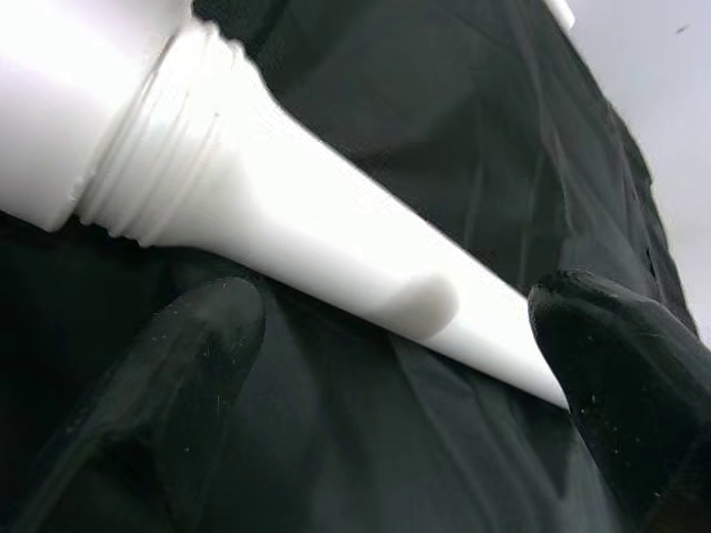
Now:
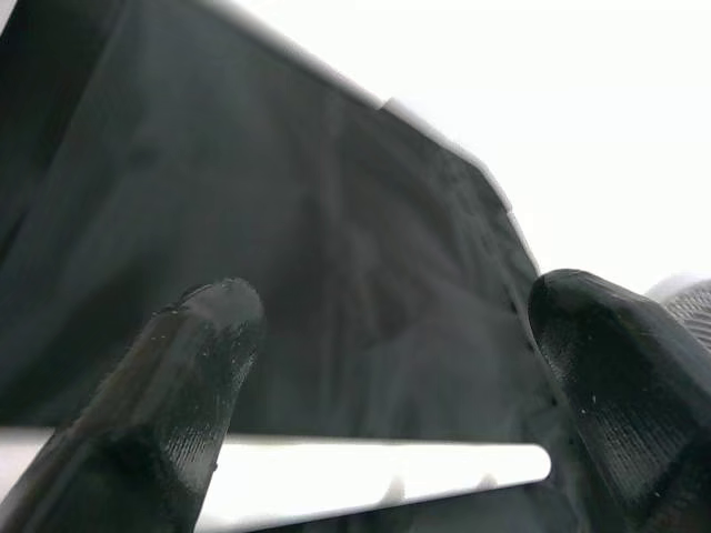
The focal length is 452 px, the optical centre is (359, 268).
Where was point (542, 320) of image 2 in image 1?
on the gripper
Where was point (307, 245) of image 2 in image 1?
[541, 130]
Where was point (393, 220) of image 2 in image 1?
[592, 147]
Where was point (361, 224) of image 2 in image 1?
[573, 136]
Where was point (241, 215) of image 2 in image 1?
[500, 74]
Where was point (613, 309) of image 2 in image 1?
on the gripper
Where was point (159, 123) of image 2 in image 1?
out of view
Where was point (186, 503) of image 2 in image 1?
on the gripper
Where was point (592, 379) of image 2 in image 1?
on the gripper
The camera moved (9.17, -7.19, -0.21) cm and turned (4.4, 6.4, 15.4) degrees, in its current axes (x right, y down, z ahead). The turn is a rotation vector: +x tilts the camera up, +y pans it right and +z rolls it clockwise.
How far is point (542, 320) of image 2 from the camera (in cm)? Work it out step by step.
Same point in image 1: it moves with the camera, so can't triangulate
Estimated depth ≈ 9.4 cm
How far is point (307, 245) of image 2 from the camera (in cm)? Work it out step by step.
Same point in image 1: (541, 130)
Lens distortion: small
Corrected for the turn = (541, 130) rotated by (-4.4, -6.4, -15.4) degrees = (446, 136)
Shift in x = 446 - 307 = 139 px
Pixels from centre = 446 - 359 = 87 px
Depth = (focal length · move right - pixels from centre · move ahead) / shift = (452 · 9.17 - 87 · (-0.21)) / 139 = (4144.84 - (-18.27)) / 139 = 4163.11 / 139 = 30.0 cm
